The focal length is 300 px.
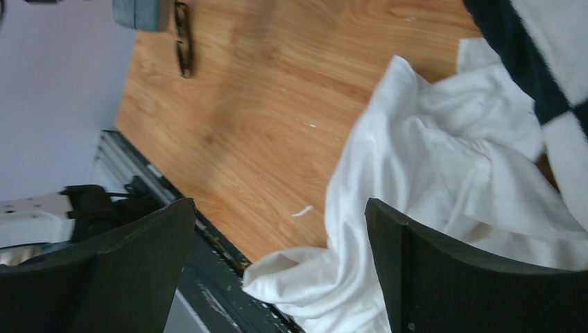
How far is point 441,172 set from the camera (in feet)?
0.803

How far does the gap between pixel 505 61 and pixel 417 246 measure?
17.7 centimetres

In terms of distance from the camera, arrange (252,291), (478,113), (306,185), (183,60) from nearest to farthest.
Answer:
(478,113)
(252,291)
(306,185)
(183,60)

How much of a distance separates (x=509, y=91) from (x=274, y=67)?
0.273 metres

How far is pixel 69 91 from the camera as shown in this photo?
25.45 inches

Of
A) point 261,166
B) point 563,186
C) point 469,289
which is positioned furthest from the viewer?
point 261,166

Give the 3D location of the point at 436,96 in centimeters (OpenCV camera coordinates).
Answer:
(12.5, -5.9, 25.6)

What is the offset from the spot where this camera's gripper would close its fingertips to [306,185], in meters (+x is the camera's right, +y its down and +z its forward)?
(0.025, 0.006, 0.220)

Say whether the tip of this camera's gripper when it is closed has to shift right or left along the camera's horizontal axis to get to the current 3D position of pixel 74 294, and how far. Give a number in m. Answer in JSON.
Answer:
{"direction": "left", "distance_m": 0.043}

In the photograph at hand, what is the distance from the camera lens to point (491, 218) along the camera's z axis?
22.1 centimetres

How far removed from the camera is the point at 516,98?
0.216 metres

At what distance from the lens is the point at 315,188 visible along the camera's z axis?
0.361 metres

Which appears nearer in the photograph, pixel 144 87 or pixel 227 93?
pixel 227 93

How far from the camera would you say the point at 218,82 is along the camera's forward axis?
475 mm

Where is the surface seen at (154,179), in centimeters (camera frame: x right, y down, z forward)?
(-27.1, 2.9, 59.2)

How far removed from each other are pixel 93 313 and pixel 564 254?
0.281m

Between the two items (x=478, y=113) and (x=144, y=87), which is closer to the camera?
(x=478, y=113)

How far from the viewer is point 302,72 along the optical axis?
37.6 cm

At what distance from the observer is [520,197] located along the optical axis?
0.212 metres

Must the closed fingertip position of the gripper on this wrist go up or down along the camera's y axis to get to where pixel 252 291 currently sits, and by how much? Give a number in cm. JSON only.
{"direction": "down", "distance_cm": 9.7}

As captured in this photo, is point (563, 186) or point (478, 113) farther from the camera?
point (478, 113)

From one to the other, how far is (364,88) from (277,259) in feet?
0.683

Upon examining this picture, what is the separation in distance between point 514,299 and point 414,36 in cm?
29.8

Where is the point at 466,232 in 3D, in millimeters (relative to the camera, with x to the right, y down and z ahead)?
(135, 52, 228)

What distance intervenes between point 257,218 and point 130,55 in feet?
1.766

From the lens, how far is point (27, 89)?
596 millimetres

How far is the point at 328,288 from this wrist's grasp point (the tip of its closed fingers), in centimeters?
12.9
